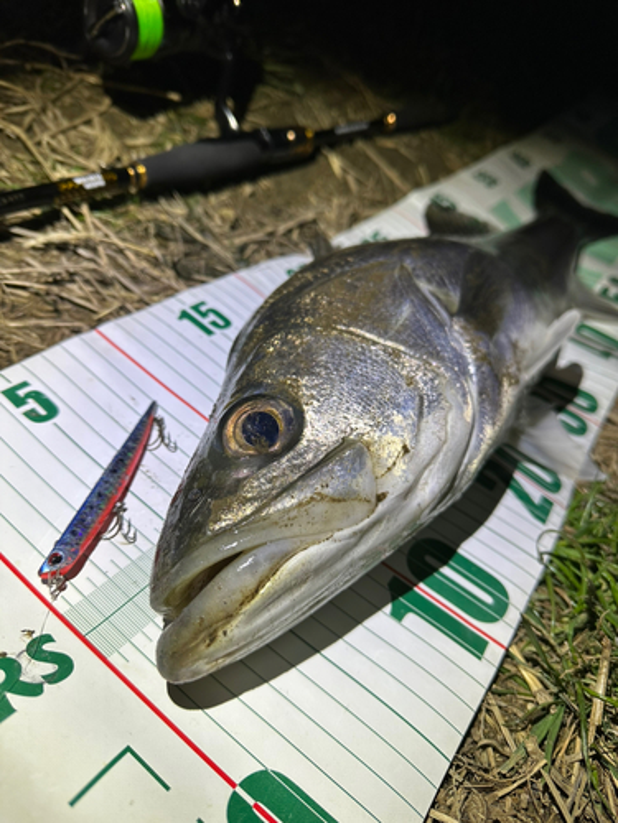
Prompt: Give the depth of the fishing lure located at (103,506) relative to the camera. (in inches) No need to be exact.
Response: About 13 inches.

